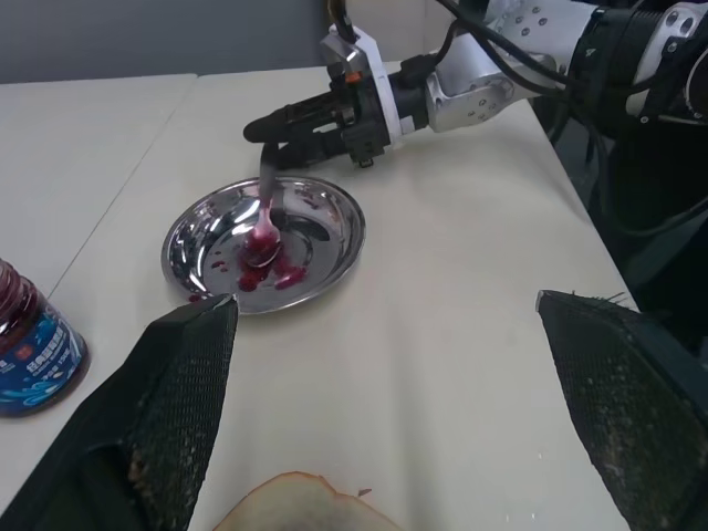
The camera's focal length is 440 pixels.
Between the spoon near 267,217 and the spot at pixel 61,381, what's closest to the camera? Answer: the spot at pixel 61,381
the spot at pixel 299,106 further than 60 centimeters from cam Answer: no
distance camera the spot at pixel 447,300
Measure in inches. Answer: 10.9 inches
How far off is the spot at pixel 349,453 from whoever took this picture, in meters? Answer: 0.216 meters
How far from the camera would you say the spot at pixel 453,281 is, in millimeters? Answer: 288 millimeters
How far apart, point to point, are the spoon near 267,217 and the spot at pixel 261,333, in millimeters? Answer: 97 millimeters
